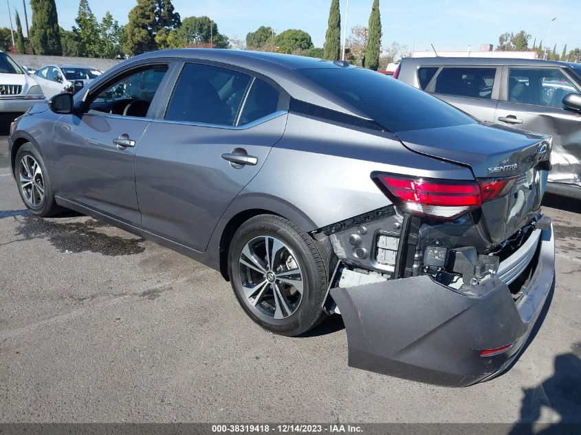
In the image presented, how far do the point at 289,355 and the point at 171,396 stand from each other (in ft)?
2.39

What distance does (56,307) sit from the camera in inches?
129

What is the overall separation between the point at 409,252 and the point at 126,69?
9.33ft

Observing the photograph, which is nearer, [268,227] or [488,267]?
[488,267]

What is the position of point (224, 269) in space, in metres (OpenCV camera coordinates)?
(-0.45, 0.35, 3.32)

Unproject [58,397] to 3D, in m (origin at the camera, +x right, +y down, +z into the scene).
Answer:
(-1.15, 0.89, 2.42)

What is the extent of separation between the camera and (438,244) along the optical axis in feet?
7.58

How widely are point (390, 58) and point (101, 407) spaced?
60630 mm

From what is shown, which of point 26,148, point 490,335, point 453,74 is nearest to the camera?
point 490,335

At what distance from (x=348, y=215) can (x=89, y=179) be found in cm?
256

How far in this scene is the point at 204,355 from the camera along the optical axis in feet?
9.27

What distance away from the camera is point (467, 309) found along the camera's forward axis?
2189mm

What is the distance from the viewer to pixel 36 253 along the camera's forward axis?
4145 millimetres

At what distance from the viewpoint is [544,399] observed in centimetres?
256

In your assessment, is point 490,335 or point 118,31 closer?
point 490,335

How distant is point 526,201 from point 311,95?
139cm

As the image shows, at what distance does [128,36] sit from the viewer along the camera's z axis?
216 ft

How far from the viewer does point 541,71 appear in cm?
597

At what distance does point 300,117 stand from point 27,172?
11.3 ft

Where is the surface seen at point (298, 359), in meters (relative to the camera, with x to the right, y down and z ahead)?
(0.04, 0.83, 2.85)

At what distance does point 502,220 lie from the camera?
2.47 meters

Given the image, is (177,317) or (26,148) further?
(26,148)

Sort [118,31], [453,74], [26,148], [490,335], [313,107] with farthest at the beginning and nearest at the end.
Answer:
[118,31] > [453,74] > [26,148] > [313,107] > [490,335]
